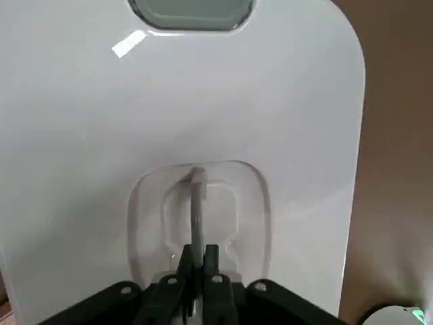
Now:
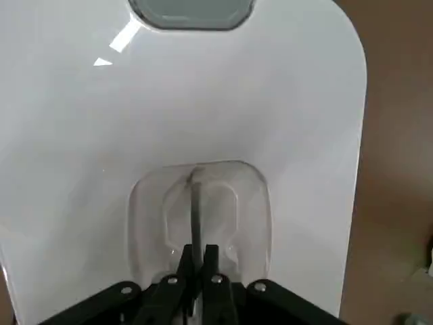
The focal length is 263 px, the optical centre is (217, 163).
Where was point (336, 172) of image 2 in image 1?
[342, 219]
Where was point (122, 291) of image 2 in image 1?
on the gripper
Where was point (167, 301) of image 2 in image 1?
on the gripper
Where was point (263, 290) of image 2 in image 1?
on the gripper
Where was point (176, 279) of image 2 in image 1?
on the gripper
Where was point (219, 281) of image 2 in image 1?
on the gripper
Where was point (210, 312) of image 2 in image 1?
on the gripper
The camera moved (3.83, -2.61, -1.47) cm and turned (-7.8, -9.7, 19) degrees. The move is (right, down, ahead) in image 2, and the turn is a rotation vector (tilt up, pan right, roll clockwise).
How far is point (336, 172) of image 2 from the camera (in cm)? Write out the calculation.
Match in image 1: (342, 219)
Lens distortion: small
With the camera's turn undone = (342, 219) rotated by (7.8, 9.7, -19) degrees = (407, 132)
Parallax in x = 407 − 336 = 71 px
Pixels from centre = 407 − 217 = 190 px
Depth = (focal length × move right − pixels from centre × move ahead) / parallax = (263 × 3.83 − 190 × (-1.47)) / 71 = (1007.29 − (-279.3)) / 71 = 1286.59 / 71 = 18.1 cm
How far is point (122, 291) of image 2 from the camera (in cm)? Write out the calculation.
Match in image 1: it moves with the camera, so can't triangulate
Estimated depth ≈ 10.2 cm
